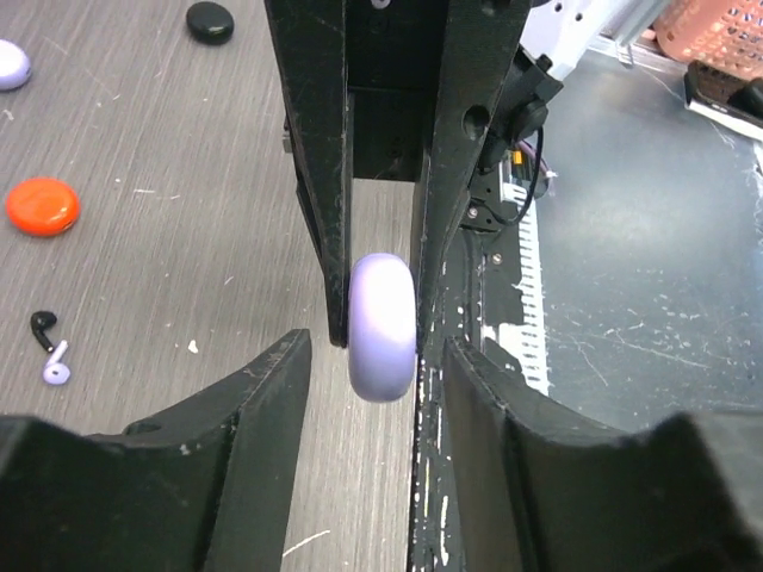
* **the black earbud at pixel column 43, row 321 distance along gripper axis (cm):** 11.8
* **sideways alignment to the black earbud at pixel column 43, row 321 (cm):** 25.2 left
